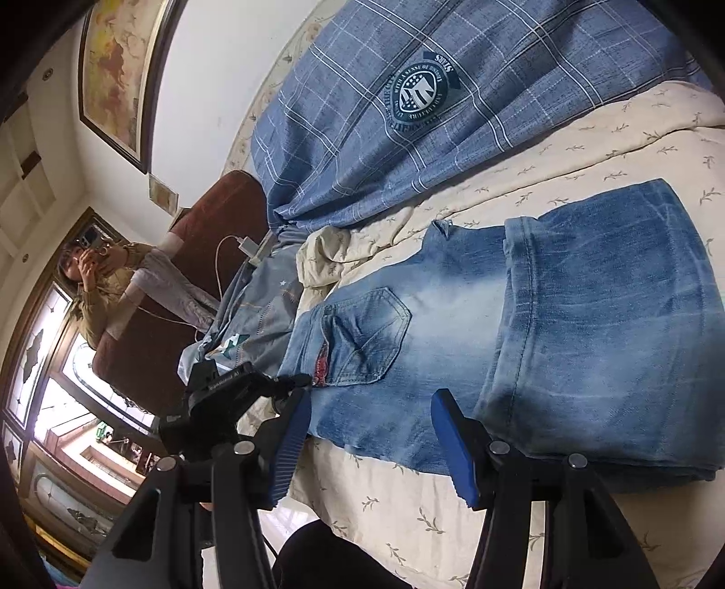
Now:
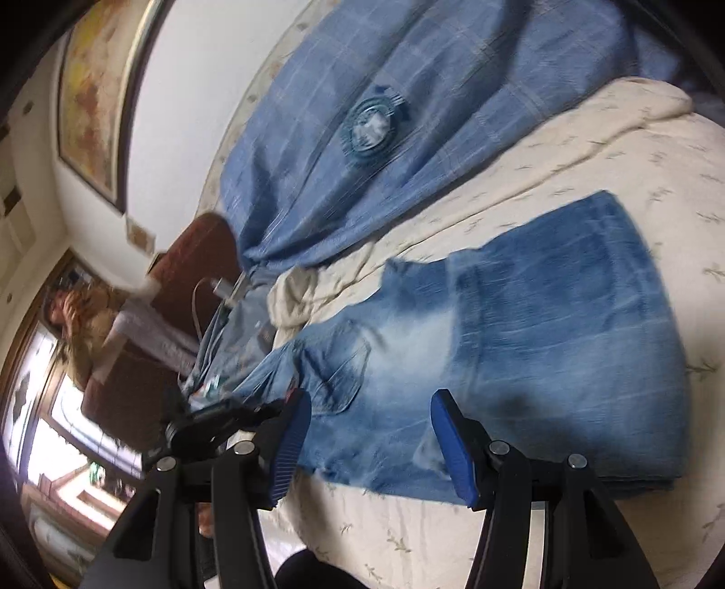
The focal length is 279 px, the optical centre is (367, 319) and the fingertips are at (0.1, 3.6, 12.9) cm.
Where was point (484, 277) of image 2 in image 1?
[543, 247]
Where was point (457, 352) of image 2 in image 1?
[513, 321]
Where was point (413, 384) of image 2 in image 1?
[461, 353]
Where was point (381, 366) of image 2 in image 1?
[423, 333]
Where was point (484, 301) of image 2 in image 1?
[542, 272]
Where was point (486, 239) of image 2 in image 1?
[542, 210]
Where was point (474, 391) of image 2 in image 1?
[532, 364]
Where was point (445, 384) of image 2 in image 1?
[498, 355]
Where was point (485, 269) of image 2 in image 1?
[544, 239]
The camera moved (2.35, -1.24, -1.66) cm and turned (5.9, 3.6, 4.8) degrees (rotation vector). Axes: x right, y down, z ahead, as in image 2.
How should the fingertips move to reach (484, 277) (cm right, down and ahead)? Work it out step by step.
Match in image 1: (543, 247)
Lens distortion: too large to triangulate
Depth ≈ 19.1 cm
Right of the camera ≈ 8.6 cm
Down from the camera ≈ -3.1 cm
From the fingertips = (right, down, depth) − fingertips = (8.6, -3.1, 19.1) − (0.1, 3.6, 12.9) = (8.5, -6.7, 6.2) cm
If I closed now, would that point be between the fingertips? no
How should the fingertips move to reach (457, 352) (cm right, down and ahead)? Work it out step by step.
Match in image 1: (513, 321)
Lens distortion: too large to triangulate
Depth ≈ 19.1 cm
Right of the camera ≈ 6.4 cm
Down from the camera ≈ 2.4 cm
From the fingertips = (right, down, depth) − fingertips = (6.4, 2.4, 19.1) − (0.1, 3.6, 12.9) = (6.3, -1.2, 6.2) cm
If I closed now, would that point be between the fingertips? no
